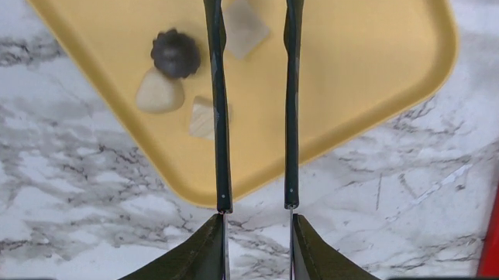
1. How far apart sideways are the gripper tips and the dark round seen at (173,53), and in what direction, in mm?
53 mm left.
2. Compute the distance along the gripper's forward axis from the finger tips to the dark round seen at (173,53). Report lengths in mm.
Approx. 106 mm.
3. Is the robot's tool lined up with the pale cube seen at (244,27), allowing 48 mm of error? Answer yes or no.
Yes.
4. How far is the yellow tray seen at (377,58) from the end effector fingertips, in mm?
Approx. 148 mm.
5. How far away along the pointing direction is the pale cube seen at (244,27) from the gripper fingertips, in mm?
Approx. 119 mm.
